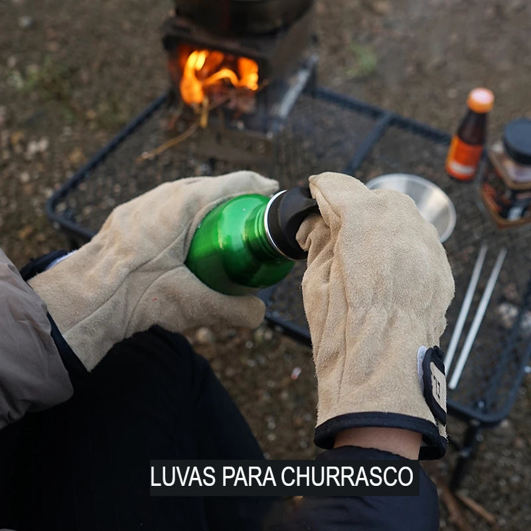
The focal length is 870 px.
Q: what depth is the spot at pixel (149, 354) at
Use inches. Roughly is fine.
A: About 37 inches.
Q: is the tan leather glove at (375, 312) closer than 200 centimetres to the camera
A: Yes.
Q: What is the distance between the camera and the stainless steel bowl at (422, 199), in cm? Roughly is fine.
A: Maybe 122 centimetres.
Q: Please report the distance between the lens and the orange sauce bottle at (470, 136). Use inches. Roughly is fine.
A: 47 inches or so.
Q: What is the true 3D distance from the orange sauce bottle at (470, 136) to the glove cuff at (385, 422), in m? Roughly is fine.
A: Somewhere around 0.61 metres.
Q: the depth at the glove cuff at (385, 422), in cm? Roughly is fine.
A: The camera is 71 centimetres from the glove cuff at (385, 422).
